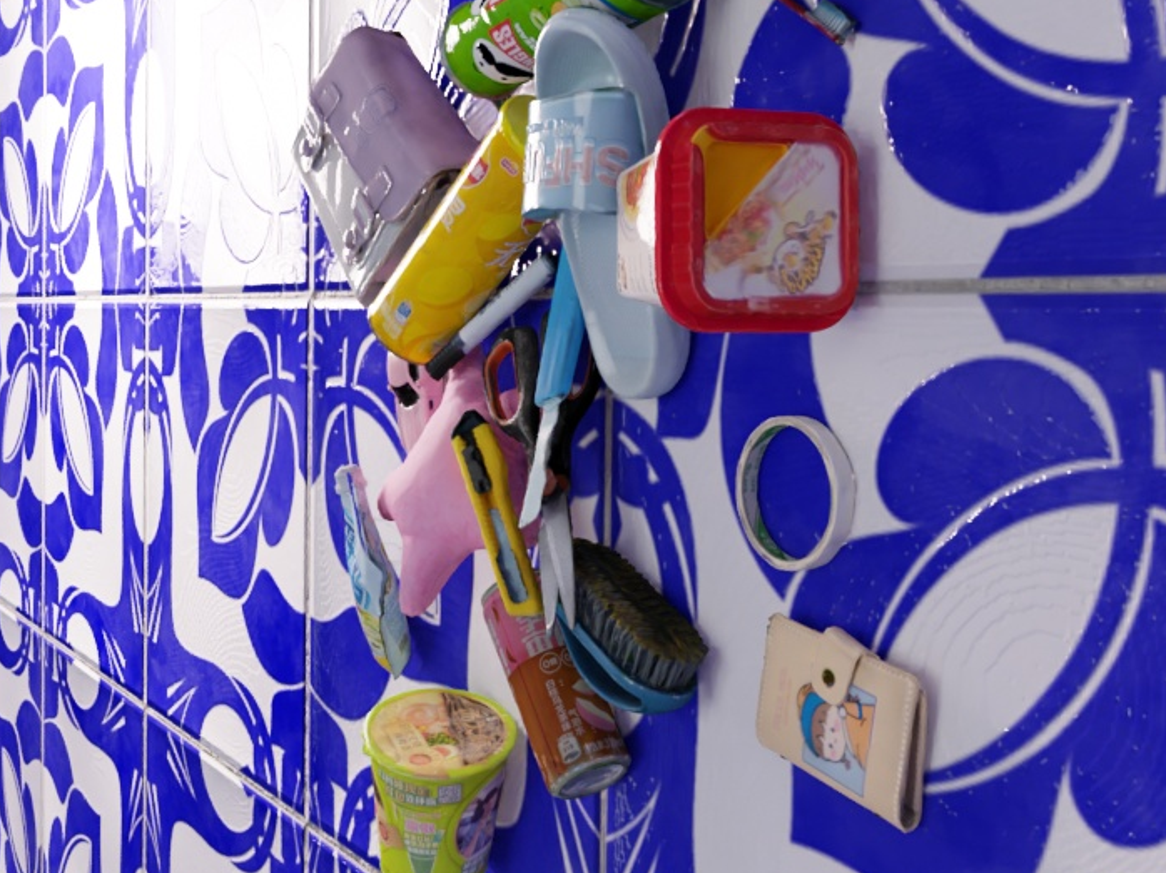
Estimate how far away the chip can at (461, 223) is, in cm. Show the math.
Opposite edges: (531, 98), (376, 336)
Actual span across the view ≈ 20.0 cm
Span in pixels = √((531 − 376)² + (336 − 98)²) = 284 px
Focal length ≈ 1530 px
Distance from the camera = focal length × actual span ÷ span in pixels = 1530 × 20.0 ÷ 284 = 107.7 cm
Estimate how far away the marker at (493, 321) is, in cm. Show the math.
Opposite edges: (428, 373), (555, 258)
Actual span across the view ≈ 12.1 cm
Span in pixels = √((555 − 428)² + (373 − 258)²) = 171 px
Distance from the camera = focal length × actual span ÷ span in pixels = 1530 × 12.1 ÷ 171 = 108.3 cm
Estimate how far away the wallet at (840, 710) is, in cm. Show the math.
Opposite edges: (773, 615), (912, 830)
Actual span across the view ≈ 13.6 cm
Span in pixels = √((912 − 773)² + (830 − 615)²) = 256 px
Distance from the camera = focal length × actual span ÷ span in pixels = 1530 × 13.6 ÷ 256 = 81.3 cm
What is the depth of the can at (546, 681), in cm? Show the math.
Opposite edges: (494, 587), (575, 799)
Actual span across the view ≈ 15.1 cm
Span in pixels = √((575 − 494)² + (799 − 587)²) = 227 px
Distance from the camera = focal length × actual span ÷ span in pixels = 1530 × 15.1 ÷ 227 = 101.8 cm
